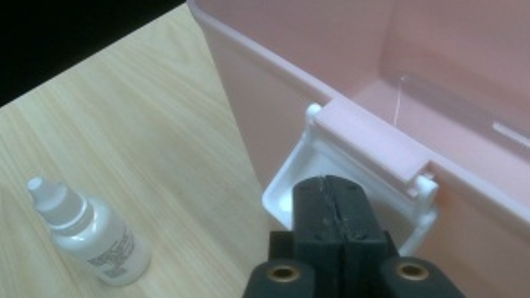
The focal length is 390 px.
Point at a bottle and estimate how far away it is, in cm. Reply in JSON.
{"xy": [91, 235], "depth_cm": 19.0}
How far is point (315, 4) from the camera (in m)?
0.21
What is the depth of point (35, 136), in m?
0.31
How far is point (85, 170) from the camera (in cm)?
28.1
